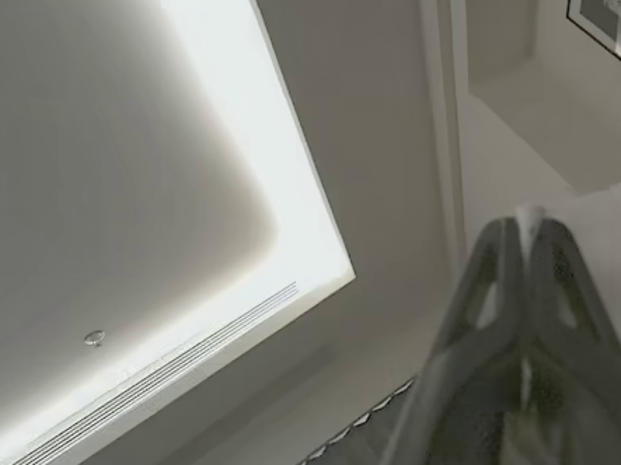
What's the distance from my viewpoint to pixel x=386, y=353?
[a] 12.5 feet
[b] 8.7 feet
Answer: [a] 12.5 feet
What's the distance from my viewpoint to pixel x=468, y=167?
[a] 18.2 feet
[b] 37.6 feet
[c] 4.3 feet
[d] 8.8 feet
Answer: [d] 8.8 feet
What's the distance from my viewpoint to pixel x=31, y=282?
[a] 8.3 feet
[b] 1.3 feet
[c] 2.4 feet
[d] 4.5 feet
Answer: [a] 8.3 feet
